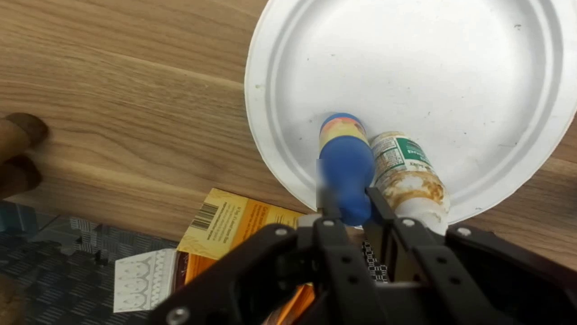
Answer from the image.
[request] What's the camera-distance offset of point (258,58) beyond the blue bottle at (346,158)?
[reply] 1.4 inches.
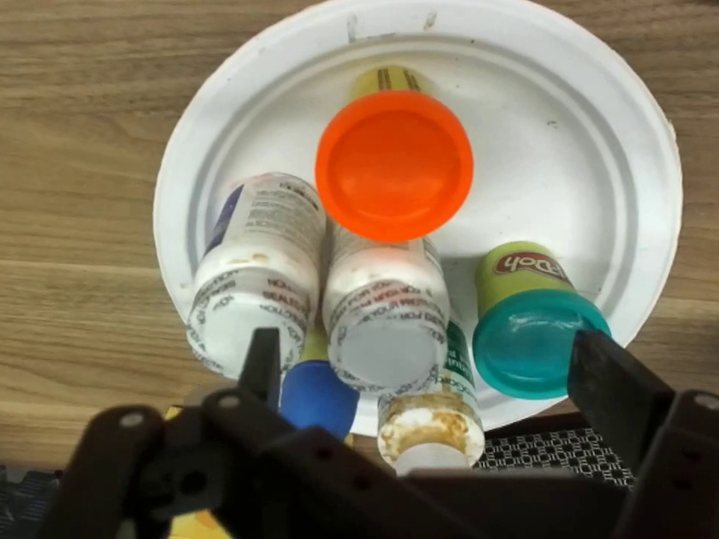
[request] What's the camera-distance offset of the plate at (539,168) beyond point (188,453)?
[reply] 4.9 inches.
